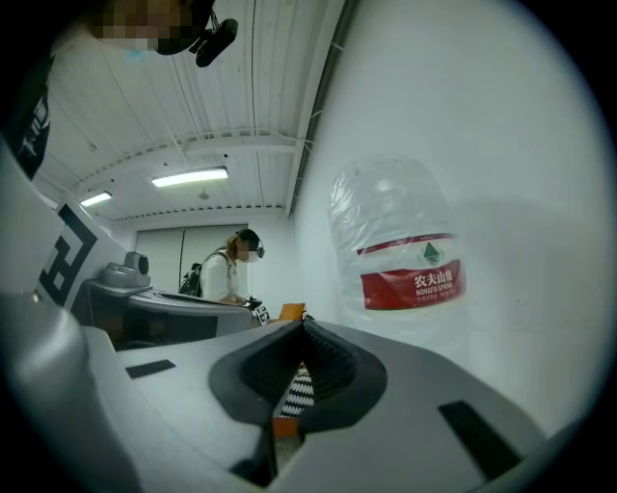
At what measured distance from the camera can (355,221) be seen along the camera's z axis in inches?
9.63

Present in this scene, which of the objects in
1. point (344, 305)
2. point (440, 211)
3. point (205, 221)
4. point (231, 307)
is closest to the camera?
point (231, 307)

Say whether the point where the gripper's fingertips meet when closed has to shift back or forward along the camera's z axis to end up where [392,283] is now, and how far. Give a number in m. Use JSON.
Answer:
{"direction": "forward", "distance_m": 0.078}

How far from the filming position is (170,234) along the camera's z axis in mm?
2967

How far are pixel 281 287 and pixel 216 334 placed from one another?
2.932 meters

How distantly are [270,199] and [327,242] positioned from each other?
2247 mm

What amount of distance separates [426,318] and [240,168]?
8.512 ft

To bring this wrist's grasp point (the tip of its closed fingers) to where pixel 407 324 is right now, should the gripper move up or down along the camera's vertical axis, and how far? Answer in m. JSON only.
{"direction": "down", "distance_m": 0.053}

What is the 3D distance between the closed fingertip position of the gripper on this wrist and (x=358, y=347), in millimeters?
55

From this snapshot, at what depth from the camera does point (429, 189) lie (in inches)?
7.63

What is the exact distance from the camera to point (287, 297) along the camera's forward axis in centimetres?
287.2

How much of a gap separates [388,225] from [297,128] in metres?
1.931

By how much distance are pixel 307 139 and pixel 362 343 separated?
2013 mm

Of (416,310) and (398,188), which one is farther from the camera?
(398,188)

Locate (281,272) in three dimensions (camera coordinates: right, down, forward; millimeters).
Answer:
(-496, 499, 2977)

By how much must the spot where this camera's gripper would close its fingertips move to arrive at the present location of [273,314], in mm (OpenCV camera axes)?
(-657, 1303, 2680)

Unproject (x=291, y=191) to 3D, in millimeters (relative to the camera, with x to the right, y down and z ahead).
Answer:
(-249, -998, 2443)

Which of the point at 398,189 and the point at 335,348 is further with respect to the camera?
the point at 398,189

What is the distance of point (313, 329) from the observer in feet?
0.303

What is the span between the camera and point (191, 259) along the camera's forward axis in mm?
2932

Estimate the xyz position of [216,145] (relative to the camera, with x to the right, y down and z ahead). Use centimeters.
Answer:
(-109.8, -125.9, 140.7)

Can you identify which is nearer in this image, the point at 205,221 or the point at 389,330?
the point at 389,330

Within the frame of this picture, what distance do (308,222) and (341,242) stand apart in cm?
160.9

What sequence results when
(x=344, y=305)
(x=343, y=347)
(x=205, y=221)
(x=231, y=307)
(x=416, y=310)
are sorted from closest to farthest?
(x=343, y=347), (x=231, y=307), (x=416, y=310), (x=344, y=305), (x=205, y=221)

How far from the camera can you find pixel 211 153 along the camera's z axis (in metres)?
1.472

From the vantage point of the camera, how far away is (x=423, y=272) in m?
0.165

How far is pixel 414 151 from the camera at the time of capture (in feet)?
1.212
